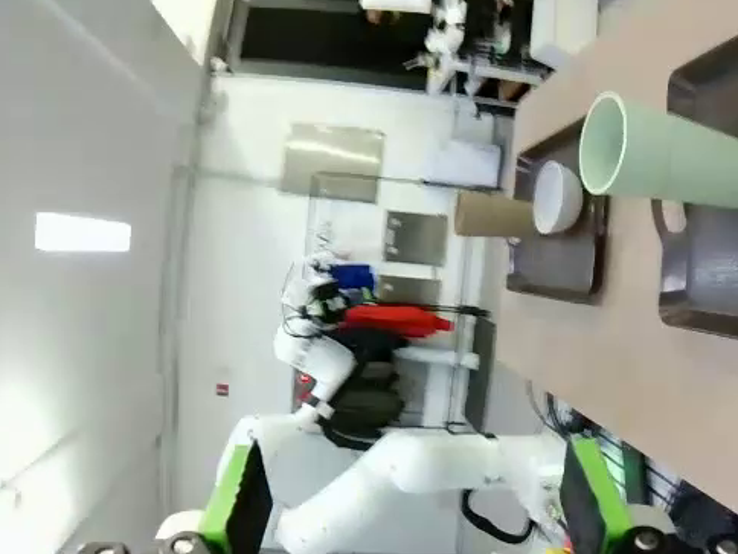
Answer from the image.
### Quick one: depth of the spot at [523, 17]? Roughly is fine.
Approx. 3.2m.

### Depth of the spot at [627, 388] from the viewer? Roughly is fine.
Approx. 0.6m.

### Measure how far the spot at [420, 157] and the spot at [153, 388] are from each other. Roughly is fine.
Approx. 3.0m.

### Could you estimate how far the spot at [714, 107] is from the camera? Roughly is fine.
Approx. 0.5m.

### i need the depth for the spot at [153, 388]
Roughly is fine.
Approx. 4.2m.

### Judge whether the spot at [420, 157] lies more than 10m away from the camera. Write 1 for yes and 0 for no.
0

### Quick one: depth of the spot at [430, 168]? Roughly is fine.
Approx. 4.8m.

### Say how far the spot at [430, 168] is from the spot at [714, 107]. Roughly is fine.
Approx. 4.4m.

